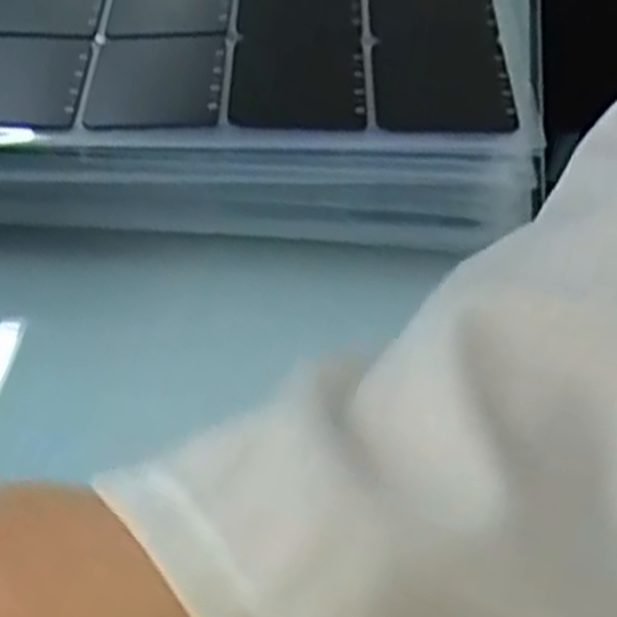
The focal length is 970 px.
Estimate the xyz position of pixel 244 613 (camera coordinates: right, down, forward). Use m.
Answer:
(-0.012, 0.060, 0.186)

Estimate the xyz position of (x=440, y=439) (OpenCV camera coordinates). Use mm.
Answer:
(30, 30, 222)

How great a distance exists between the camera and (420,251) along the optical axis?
1.212ft

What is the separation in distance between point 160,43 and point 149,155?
0.063m

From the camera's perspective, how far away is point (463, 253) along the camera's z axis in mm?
369

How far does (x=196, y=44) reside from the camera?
0.390 metres

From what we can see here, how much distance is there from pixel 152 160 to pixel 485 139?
117 mm

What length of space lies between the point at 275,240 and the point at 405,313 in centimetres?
6.0

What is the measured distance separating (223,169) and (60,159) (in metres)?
0.060

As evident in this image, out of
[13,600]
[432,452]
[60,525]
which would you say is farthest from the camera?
[432,452]

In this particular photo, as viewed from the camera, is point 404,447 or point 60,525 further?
point 404,447

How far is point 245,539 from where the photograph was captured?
0.194m

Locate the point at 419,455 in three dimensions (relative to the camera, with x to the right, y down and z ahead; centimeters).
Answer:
(2.5, 3.3, 22.0)

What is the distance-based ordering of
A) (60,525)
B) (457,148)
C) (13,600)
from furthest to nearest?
(457,148) > (60,525) > (13,600)

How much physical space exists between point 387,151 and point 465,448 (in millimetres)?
152

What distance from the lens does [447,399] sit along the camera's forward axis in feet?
0.748

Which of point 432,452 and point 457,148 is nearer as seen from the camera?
point 432,452

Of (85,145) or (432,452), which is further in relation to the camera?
(85,145)

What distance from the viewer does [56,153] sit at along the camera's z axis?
35.4cm

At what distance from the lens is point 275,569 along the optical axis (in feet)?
0.624

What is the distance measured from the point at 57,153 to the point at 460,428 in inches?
7.85

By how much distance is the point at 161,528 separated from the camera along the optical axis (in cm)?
19.8

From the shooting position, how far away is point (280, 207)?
35.8 cm
